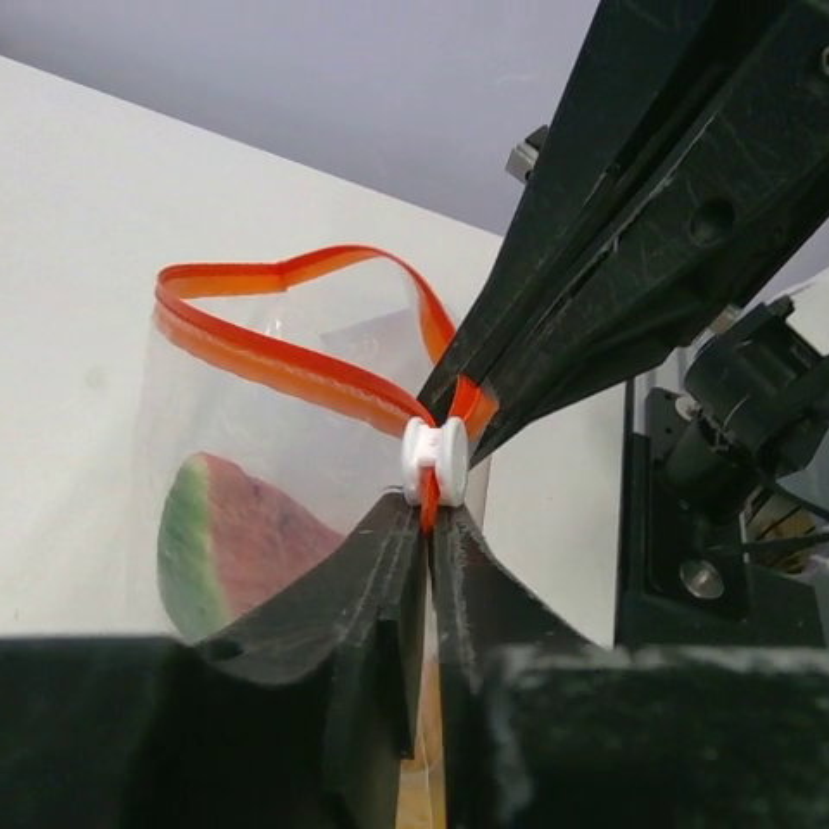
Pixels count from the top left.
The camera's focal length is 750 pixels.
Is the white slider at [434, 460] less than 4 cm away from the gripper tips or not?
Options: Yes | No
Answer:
Yes
